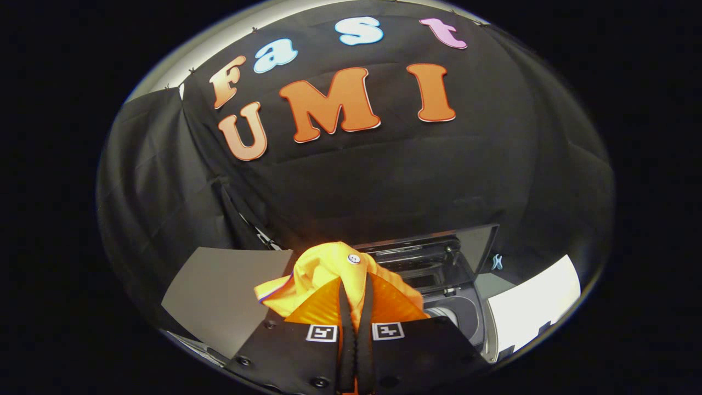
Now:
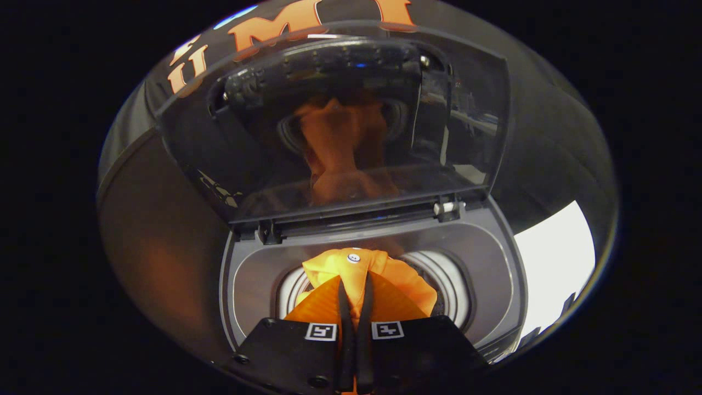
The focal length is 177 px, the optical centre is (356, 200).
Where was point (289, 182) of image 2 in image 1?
hidden
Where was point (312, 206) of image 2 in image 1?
hidden
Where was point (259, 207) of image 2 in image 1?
hidden
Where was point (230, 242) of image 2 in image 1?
hidden
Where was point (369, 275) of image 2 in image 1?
on the gripper
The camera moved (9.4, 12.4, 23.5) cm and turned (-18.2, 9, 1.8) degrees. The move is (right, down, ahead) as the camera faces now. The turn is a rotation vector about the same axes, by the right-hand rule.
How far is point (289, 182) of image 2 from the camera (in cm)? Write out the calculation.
In image 1: hidden, so can't triangulate
Estimated depth ≈ 20.7 cm
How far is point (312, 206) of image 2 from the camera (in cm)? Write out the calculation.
In image 1: hidden, so can't triangulate
Estimated depth ≈ 23.7 cm
